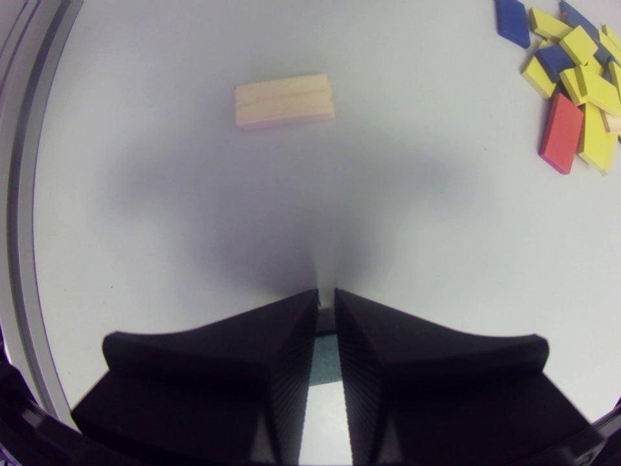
the spot at pixel x=495, y=136 z distance from camera (cm) = 12
the green domino brick at x=325, y=360 z distance from camera (cm) = 14
the spot at pixel x=110, y=298 z distance from camera (cm) = 12
the spot at pixel x=222, y=68 z distance from camera (cm) = 12
the spot at pixel x=539, y=144 z distance from camera (cm) = 12
the spot at pixel x=207, y=250 z distance from camera (cm) = 12
